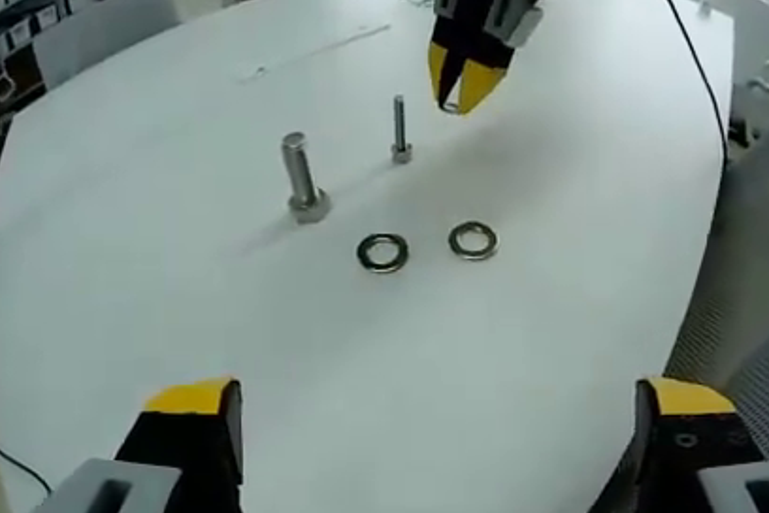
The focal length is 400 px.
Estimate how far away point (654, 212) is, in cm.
30.4
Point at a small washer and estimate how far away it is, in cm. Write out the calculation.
Location: (370, 242)
Edges: (357, 253), (408, 253)
Apparent size = 408 - 357 = 51 px
True size ≈ 3.5 cm
Depth = focal length · true size / apparent size = 400 · 3.5 / 51 = 27.5 cm
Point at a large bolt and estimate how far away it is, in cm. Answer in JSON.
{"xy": [306, 204], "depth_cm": 28.5}
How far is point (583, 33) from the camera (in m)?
0.684
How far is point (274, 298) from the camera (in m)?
0.239
